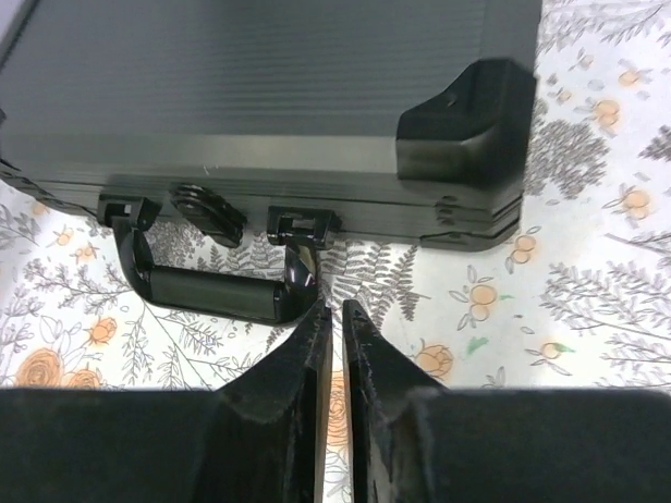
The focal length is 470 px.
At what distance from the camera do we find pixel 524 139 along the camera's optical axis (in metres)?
0.176

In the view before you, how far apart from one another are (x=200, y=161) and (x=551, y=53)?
228 millimetres

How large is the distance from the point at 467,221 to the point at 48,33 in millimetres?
278

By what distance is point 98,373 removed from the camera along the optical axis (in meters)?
0.305

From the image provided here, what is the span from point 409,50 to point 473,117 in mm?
46

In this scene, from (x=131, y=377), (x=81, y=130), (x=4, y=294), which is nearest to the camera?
(x=81, y=130)

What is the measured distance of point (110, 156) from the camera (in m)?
0.231

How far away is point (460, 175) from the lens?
175mm

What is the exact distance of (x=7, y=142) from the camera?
0.261 m

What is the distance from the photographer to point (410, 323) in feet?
0.844

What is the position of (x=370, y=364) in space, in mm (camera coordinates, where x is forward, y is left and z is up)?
(92, -7, -22)

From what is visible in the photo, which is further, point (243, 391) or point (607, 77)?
point (607, 77)

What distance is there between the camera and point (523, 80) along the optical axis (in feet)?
0.590

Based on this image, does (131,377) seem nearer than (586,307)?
No

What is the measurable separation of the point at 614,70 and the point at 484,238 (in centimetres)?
14.7

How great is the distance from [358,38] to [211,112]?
0.076 metres

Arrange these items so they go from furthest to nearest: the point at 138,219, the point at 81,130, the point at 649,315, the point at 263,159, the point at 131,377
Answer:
the point at 131,377 → the point at 138,219 → the point at 81,130 → the point at 649,315 → the point at 263,159

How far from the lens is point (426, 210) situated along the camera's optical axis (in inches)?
8.36

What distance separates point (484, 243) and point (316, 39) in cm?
12.6

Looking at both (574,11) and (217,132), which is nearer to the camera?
(217,132)

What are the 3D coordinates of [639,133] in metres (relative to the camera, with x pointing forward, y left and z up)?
(0.258, -0.169, 0.066)

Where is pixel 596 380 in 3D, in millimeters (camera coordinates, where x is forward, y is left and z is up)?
(220, -124, -61)

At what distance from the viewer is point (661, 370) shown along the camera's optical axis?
8.43 inches
